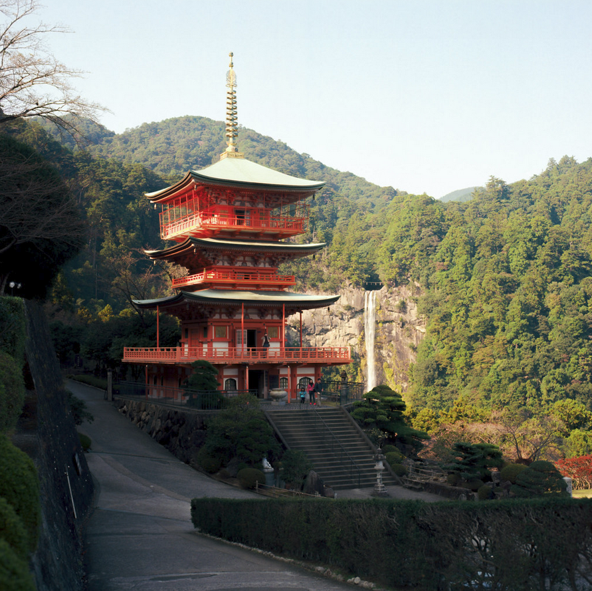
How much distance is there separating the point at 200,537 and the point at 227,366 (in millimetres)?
15680

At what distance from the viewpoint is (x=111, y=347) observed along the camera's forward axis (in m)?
42.0

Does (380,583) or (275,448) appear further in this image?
(275,448)

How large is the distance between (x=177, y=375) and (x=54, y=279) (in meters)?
8.47

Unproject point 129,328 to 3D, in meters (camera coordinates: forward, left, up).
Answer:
(43.44, 11.71, -2.29)

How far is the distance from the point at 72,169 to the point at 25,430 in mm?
73334

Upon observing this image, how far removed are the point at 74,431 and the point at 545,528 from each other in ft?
50.3

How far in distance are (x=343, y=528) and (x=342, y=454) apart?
13.8 meters

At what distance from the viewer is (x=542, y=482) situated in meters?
18.7

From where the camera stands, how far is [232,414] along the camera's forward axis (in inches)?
975

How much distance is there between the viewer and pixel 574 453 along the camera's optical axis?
38.8 meters

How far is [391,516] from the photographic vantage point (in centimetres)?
1005

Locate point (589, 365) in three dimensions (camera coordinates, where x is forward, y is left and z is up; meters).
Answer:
(73.19, -34.88, -8.29)

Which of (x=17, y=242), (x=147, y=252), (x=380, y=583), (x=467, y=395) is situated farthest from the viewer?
(x=467, y=395)

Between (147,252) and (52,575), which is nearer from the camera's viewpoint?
(52,575)

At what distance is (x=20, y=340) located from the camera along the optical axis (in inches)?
489

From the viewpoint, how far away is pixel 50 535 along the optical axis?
9242 millimetres

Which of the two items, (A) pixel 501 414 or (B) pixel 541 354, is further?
(B) pixel 541 354

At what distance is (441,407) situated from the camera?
77.0 m

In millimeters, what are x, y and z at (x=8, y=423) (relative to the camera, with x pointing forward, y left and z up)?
(10039, 4676, -2078)

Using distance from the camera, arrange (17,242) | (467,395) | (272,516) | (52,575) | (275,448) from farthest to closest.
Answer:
(467,395), (275,448), (17,242), (272,516), (52,575)

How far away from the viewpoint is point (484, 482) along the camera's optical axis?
2228cm

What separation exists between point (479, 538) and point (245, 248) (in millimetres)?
24202
